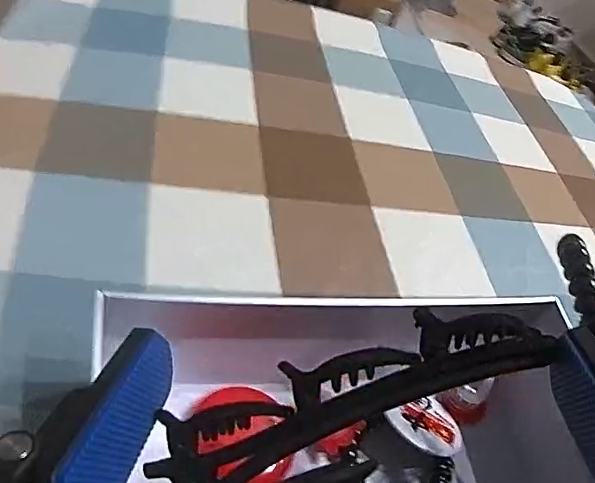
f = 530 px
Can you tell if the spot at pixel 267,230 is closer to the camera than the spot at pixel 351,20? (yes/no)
yes
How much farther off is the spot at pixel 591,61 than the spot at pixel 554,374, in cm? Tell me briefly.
Around 169.4 cm deeper.
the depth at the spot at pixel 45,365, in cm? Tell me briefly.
Close to 19.4 cm.
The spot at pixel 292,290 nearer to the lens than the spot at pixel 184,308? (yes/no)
no
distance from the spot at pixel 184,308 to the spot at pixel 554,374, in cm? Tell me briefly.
Roughly 10.9 cm.
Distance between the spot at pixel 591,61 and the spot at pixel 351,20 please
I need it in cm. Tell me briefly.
Roughly 180.2 cm in a straight line.
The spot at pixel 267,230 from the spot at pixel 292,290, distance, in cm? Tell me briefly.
Roughly 3.8 cm in a straight line.
